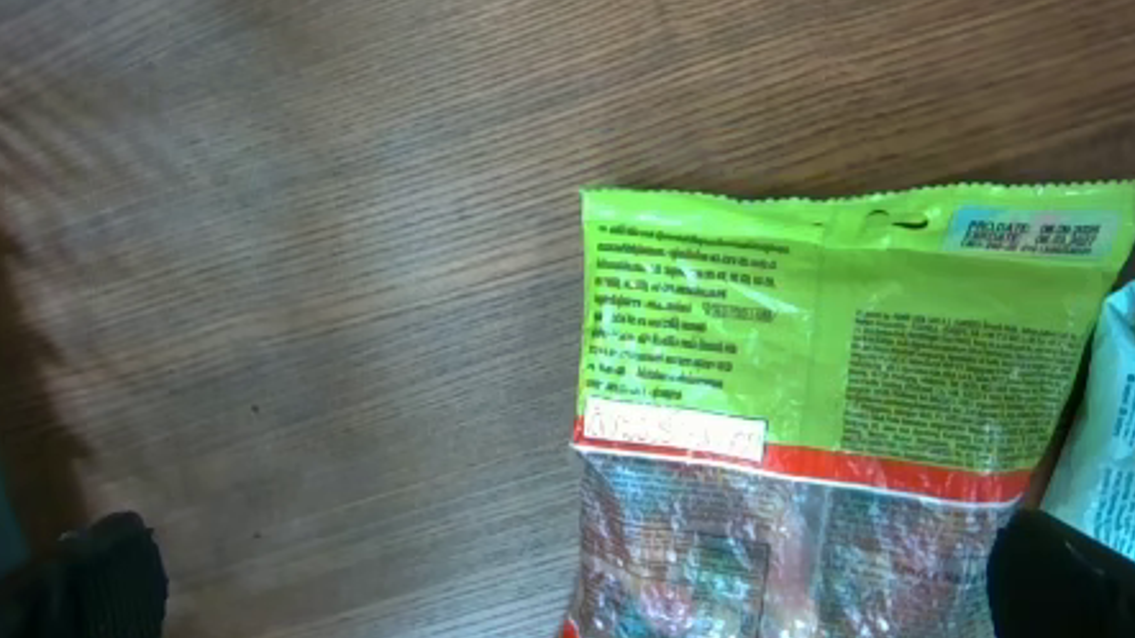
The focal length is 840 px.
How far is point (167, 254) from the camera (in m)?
0.275
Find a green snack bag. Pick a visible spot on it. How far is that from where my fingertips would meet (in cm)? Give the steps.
Where the fingertips would meet: at (574, 558), depth ≈ 9.5 cm
Green snack bag: at (839, 339), depth ≈ 22.0 cm
Ahead = object depth - fingertip depth = 22.0 - 9.5 = 12.5 cm
Right of the fingertips ≈ 6.9 cm
Down from the fingertips ≈ -1.4 cm
Straight-line distance = √(ahead² + right² + down²) = √(12.5² + 6.9² + (-1.4)²) = 14.3 cm
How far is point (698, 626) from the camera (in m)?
0.236
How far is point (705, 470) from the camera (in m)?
0.229
